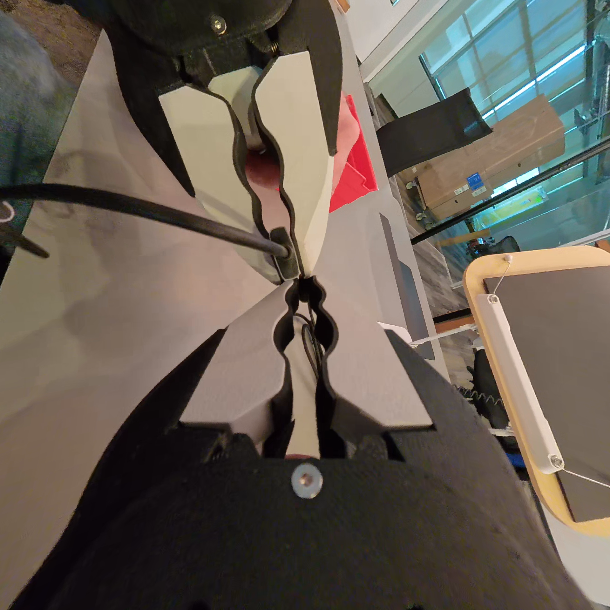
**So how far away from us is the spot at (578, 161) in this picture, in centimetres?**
~135.0cm

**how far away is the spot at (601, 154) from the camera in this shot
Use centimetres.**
~400.6cm

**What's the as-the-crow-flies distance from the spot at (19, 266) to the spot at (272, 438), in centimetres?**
~22.8cm

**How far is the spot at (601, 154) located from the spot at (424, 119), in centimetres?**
~517.6cm

